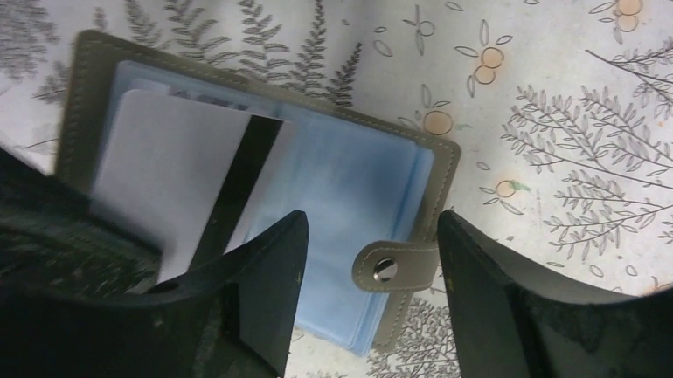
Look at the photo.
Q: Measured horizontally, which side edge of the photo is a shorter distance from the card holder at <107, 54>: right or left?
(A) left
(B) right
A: A
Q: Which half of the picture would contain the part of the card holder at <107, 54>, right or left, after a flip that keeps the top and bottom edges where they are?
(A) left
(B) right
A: B
